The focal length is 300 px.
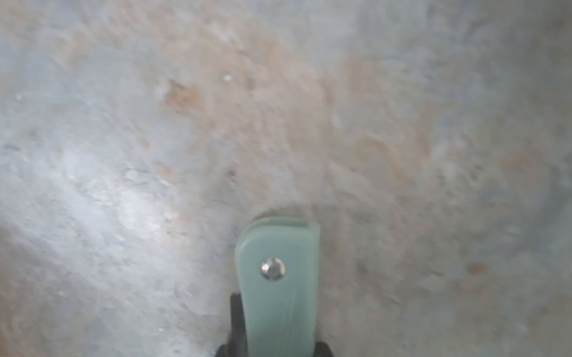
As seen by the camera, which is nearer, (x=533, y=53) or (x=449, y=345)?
(x=533, y=53)

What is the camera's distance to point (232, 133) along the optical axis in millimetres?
81

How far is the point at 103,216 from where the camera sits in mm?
85

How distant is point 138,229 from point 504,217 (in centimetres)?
10.5

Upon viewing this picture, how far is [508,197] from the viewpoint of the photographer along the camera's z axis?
0.087 metres

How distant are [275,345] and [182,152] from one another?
5.6 cm

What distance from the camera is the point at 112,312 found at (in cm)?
9.3

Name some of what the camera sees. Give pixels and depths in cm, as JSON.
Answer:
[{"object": "teal knife", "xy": [280, 319], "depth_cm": 8.4}]

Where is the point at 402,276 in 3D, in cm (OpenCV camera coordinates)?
(3.5, 2.8, 9.3)

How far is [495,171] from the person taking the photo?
8.5cm

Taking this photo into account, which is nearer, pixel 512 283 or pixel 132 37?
pixel 132 37

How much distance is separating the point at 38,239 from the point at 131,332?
39mm

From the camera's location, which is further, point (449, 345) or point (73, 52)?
point (449, 345)

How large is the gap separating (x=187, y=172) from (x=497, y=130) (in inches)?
3.29

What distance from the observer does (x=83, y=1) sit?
0.235ft

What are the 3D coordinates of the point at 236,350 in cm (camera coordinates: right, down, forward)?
(-1.5, 4.6, 8.6)

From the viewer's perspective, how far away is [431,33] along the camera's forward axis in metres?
0.076

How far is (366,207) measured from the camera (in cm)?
8.7
